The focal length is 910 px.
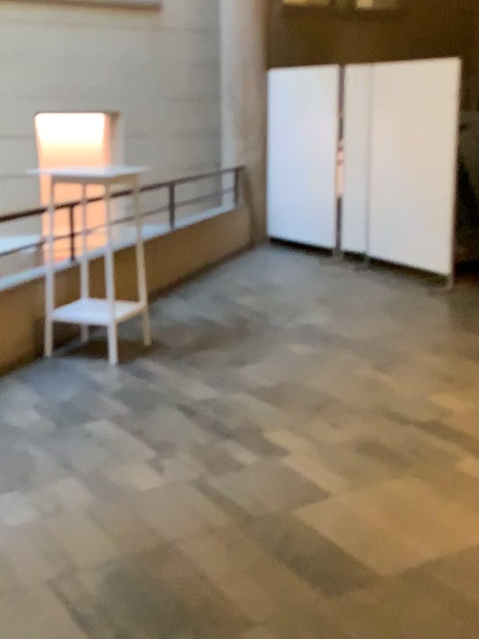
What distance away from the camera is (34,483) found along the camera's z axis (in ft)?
12.7

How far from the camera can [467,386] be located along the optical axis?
16.3 ft

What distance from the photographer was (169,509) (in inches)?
143

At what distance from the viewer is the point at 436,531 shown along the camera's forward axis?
11.3ft

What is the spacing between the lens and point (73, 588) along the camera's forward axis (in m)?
3.07

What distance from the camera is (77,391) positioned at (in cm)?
498

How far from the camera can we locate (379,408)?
4.68 m

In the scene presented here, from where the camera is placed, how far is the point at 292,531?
3.45 meters
